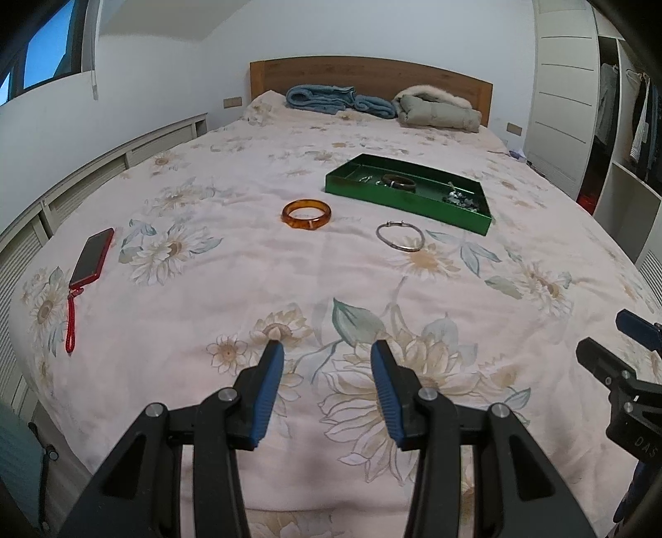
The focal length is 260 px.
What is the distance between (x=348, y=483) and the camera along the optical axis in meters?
0.137

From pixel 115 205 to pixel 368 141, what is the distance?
2.775 ft

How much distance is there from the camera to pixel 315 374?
197 millimetres

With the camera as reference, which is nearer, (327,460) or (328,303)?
(327,460)

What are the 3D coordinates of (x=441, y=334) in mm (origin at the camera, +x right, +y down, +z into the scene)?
(108, 53, 222)

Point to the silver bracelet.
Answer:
[400, 236]

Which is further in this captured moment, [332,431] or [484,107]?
[484,107]

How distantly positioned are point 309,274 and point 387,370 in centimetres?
20.6

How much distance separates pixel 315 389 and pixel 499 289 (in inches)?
9.89

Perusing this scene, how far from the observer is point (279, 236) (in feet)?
1.129

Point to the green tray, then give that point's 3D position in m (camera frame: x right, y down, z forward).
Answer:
[397,204], at (0.118, -0.126, 0.406)

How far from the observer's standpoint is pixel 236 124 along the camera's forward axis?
115.3 centimetres

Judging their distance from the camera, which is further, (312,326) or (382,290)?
(382,290)

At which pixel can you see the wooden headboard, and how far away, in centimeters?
(372, 75), 137.6 centimeters

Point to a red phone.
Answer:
(92, 258)

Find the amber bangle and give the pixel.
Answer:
[306, 213]

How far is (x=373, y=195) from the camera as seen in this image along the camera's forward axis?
41.7 cm

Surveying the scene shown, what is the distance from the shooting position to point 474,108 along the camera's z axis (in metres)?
1.388

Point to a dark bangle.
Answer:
(398, 181)

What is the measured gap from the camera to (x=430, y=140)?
98.9 centimetres

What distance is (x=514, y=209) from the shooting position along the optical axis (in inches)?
17.94

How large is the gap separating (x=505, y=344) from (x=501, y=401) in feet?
0.220

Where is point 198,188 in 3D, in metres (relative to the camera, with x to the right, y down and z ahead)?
(-0.293, -0.205, 0.499)
